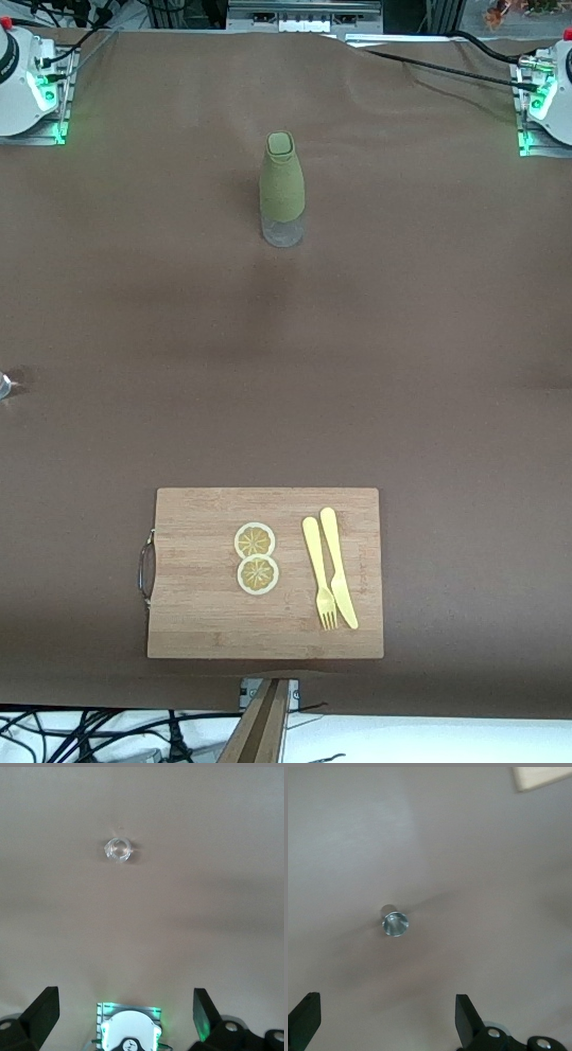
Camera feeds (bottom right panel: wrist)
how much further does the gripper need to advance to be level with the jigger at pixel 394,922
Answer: Approx. 11.1 inches.
